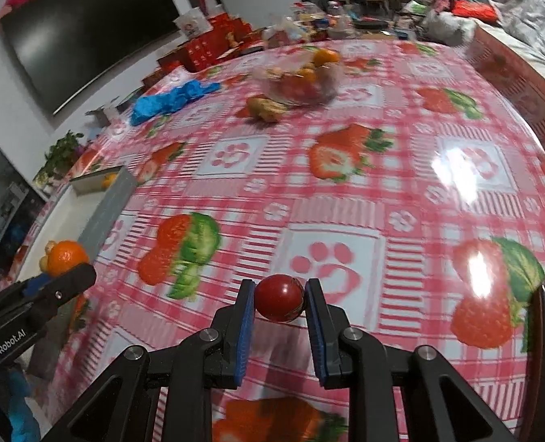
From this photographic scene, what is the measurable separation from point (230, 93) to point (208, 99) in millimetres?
48

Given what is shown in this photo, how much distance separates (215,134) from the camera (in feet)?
1.037

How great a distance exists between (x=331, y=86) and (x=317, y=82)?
0.88 inches

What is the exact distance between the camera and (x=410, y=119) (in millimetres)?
223

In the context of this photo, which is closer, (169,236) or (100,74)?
(169,236)

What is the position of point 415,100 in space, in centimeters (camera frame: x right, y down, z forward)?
(17.4, -14.8, 24.3)

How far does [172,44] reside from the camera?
83.23 inches

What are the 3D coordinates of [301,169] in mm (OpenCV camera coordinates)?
(26, -46, 220)

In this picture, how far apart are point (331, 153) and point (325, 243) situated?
0.318ft

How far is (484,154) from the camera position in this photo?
166 millimetres

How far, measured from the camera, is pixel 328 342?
70 millimetres

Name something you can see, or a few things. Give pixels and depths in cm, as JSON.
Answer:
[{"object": "red tomato", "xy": [278, 297], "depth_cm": 10.6}]

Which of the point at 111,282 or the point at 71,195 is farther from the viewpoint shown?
the point at 71,195

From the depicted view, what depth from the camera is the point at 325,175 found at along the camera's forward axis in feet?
0.675

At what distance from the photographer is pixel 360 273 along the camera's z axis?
146 millimetres

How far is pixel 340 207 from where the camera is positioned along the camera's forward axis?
181 millimetres

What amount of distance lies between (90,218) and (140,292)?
0.399 ft

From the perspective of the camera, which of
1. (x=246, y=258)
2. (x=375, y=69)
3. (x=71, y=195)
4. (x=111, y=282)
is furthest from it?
(x=71, y=195)
